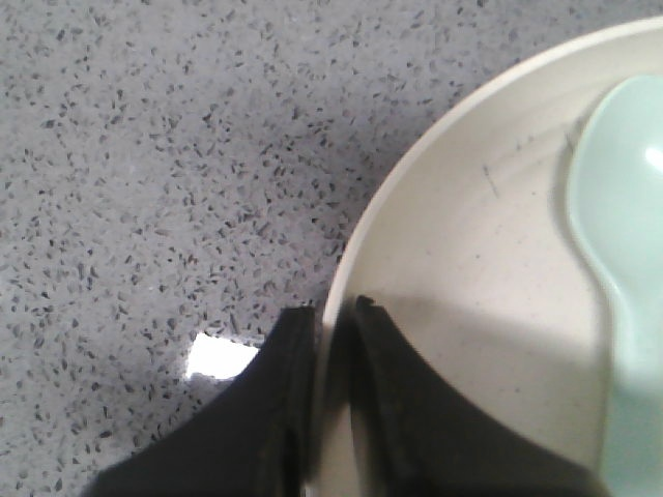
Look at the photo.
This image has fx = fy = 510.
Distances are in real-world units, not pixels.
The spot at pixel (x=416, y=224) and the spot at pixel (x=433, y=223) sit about 0.005 m from each other.
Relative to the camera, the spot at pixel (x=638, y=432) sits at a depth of 0.131 m.
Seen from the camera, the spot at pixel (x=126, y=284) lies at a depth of 0.147 m.
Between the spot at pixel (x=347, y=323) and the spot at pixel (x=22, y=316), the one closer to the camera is the spot at pixel (x=347, y=323).
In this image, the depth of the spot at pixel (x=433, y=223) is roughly 0.135 m.
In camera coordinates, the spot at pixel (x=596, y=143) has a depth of 0.134 m.
